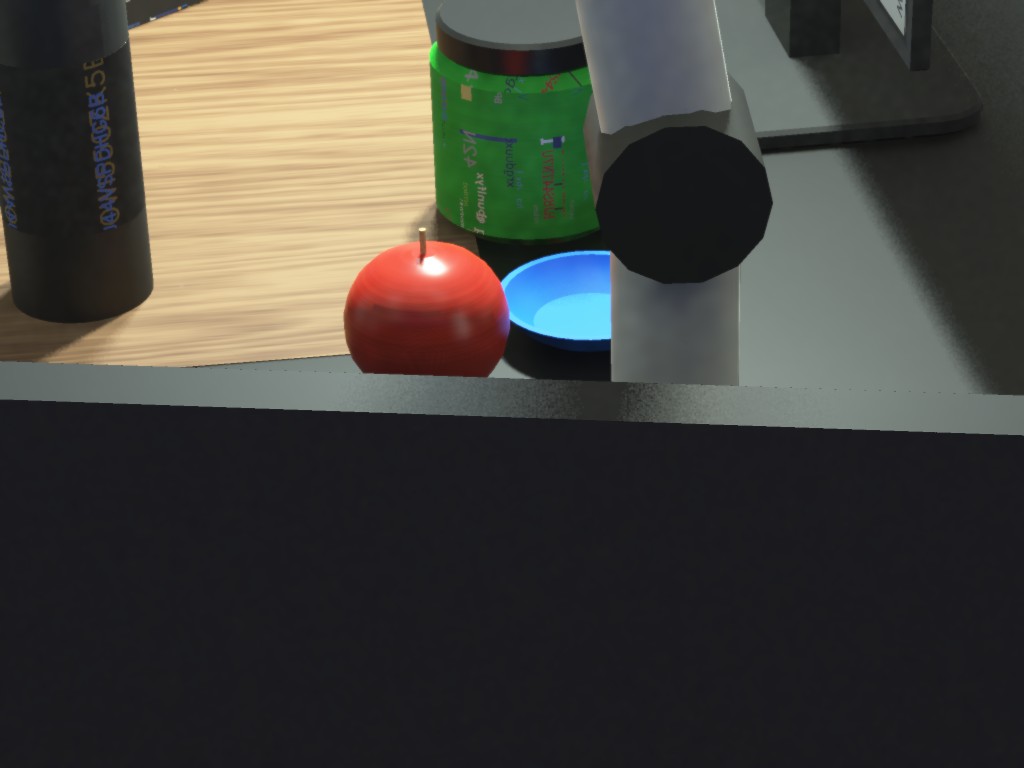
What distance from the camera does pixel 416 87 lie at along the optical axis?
1402mm

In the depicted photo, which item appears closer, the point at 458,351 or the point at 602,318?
the point at 458,351

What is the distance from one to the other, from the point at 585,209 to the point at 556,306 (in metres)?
0.067

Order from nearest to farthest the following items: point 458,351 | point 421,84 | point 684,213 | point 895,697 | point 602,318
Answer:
point 895,697
point 684,213
point 458,351
point 602,318
point 421,84

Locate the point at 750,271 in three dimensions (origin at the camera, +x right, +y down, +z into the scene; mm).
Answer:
(102, -48, 1225)

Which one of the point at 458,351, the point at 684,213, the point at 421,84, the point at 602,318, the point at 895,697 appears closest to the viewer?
the point at 895,697

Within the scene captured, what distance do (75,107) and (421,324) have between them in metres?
0.175

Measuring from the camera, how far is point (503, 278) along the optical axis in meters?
1.226

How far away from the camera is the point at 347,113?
1377mm

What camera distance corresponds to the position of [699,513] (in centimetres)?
74.2

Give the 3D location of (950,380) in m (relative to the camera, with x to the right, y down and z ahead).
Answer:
(0.174, -0.001, 1.139)

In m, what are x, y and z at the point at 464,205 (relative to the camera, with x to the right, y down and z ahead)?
(-0.021, -0.077, 1.247)

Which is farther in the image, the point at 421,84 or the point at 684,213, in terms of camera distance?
the point at 421,84

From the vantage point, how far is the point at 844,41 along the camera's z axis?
1412mm

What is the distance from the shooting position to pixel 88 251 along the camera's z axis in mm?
1185

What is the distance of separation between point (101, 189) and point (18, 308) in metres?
0.073

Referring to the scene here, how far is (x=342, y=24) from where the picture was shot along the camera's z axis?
1.474 metres

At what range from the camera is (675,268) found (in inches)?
38.53

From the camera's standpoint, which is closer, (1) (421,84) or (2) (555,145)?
(2) (555,145)

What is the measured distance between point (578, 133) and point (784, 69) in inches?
7.75

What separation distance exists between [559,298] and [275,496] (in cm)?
45.8

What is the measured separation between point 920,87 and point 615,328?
0.395m

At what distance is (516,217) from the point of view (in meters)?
1.238
